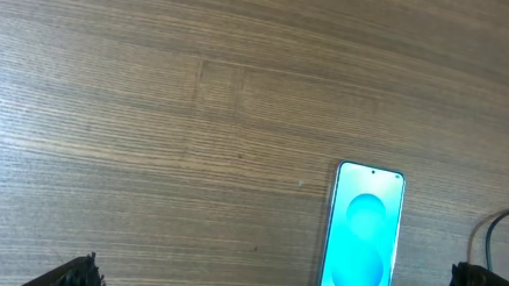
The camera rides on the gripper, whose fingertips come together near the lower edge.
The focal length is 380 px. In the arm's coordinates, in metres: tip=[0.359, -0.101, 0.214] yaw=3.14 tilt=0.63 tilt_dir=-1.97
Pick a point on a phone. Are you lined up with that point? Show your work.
Phone: pixel (370, 186)
Going straight down, the gripper lands at: (207, 219)
Error right in the picture ≈ 0.148 m
Error up in the picture ≈ 0.029 m
Picture right, in the arm's axes = (cos(yaw), sin(yaw)) = (cos(3.14), sin(3.14)) = (-1.000, 0.002)
Picture up, in the arm's axes = (-sin(yaw), cos(yaw)) = (-0.002, -1.000)
Move = error right × picture right + error up × picture up = 0.148 × (-1.000, 0.002) + 0.029 × (-0.002, -1.000) = (-0.148, -0.029) m
Goal = tip + move = (0.359, -0.101) + (-0.148, -0.029) = (0.211, -0.130) m
Length of the move = √((-0.148)² + (-0.029)²) = 0.151 m
Lined up (within 0.02 m)? 0.151 ≥ 0.02, so no
